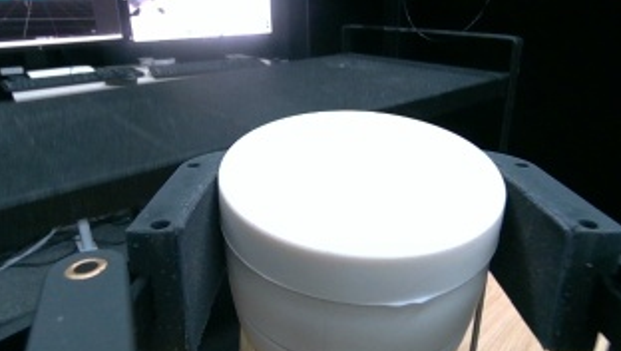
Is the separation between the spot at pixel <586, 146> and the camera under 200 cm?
Yes.
